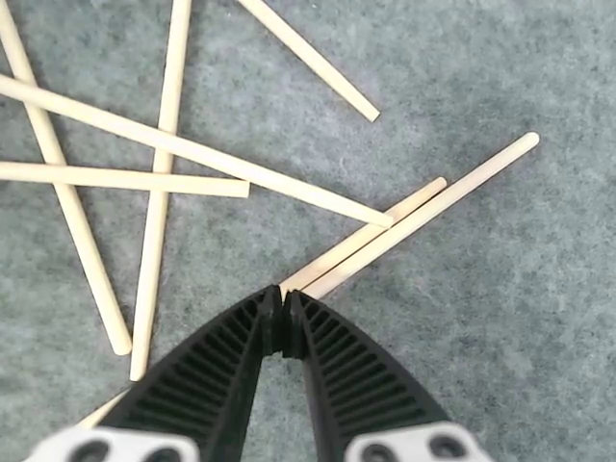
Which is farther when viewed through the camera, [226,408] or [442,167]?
[442,167]

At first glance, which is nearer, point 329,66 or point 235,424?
point 235,424

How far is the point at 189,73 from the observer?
0.153 metres

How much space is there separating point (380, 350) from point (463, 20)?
0.137m

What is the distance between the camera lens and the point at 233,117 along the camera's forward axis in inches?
6.04

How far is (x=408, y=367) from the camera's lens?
0.498ft

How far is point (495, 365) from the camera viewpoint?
0.155 metres

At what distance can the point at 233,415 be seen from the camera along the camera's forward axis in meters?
0.086

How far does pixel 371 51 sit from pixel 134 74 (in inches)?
3.36

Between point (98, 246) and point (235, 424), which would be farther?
point (98, 246)

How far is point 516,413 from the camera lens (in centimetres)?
15.4

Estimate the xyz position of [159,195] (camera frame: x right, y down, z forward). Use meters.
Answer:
(-0.047, -0.010, 0.142)

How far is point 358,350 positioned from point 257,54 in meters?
0.110

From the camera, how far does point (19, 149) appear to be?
14.3 cm

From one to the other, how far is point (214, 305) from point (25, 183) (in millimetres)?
73

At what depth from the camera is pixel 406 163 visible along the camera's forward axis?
6.29 inches

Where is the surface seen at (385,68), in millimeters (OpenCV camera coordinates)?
(30, -59, 163)

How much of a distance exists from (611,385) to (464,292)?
0.065 meters

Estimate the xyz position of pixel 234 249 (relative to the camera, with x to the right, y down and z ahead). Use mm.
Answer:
(-24, 8, 148)

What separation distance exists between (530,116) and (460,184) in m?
0.042

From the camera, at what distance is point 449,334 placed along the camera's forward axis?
15.4cm
